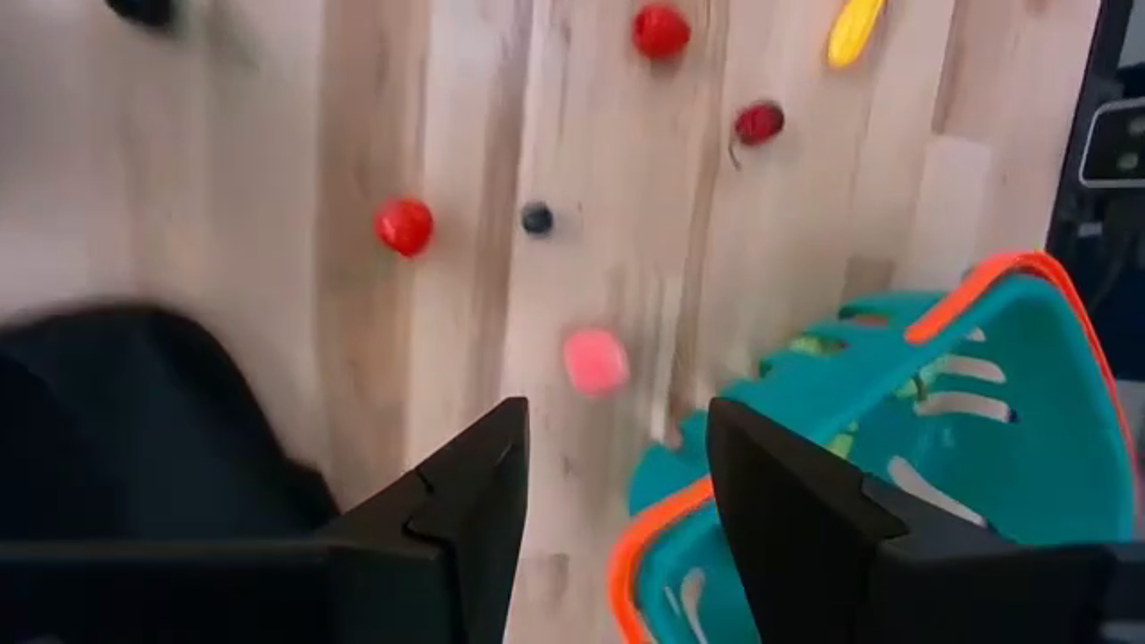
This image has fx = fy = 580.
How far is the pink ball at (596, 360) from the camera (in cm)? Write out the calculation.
Actual span ≈ 3.2 cm
Edge pixels: (590, 329), (603, 394)
Apparent span = √((603 − 590)² + (394 − 329)²) = 66 px
Depth = focal length × actual span ÷ apparent span = 580 × 3.2 ÷ 66 = 28.1 cm
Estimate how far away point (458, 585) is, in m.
0.062
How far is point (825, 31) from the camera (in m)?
0.289
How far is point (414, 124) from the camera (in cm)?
25.6
